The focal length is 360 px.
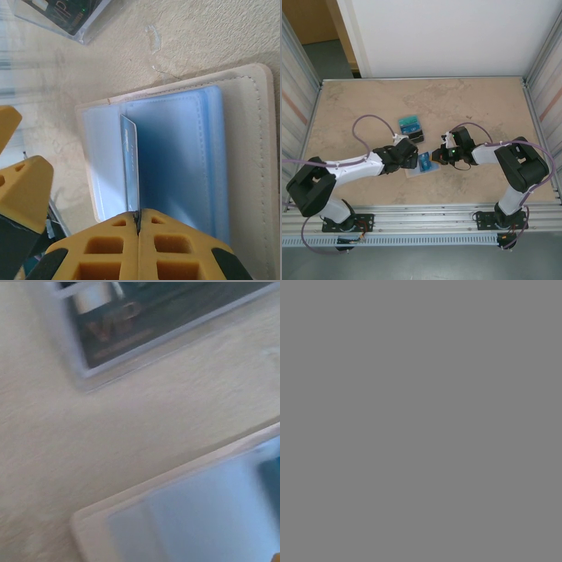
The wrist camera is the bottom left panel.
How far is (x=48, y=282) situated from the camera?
0.111 metres

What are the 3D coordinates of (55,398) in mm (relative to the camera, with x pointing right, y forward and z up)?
(-35, 145, 10)

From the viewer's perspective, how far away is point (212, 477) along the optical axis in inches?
5.74

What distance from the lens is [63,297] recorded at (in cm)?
11.5

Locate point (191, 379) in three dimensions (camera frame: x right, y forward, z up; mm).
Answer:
(21, 154, 17)

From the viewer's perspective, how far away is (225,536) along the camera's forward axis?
0.140 m

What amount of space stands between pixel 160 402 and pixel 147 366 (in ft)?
0.054

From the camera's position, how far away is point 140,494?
142 mm

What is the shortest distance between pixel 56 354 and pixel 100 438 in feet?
0.133

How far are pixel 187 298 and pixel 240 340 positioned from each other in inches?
1.34

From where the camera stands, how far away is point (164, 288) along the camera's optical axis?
12.8 centimetres

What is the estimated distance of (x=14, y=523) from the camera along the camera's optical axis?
0.133 m

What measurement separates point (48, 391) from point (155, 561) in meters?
0.080

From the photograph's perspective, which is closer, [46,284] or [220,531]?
[46,284]

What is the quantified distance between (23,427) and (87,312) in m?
0.053

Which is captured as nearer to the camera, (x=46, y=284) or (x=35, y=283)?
(x=46, y=284)

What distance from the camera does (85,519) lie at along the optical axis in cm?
13.7

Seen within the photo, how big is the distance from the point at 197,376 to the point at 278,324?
0.138ft

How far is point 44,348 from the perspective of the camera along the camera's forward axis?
0.149m

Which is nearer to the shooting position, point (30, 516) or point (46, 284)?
point (46, 284)

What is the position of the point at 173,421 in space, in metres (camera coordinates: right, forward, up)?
(0.013, 0.150, 0.000)
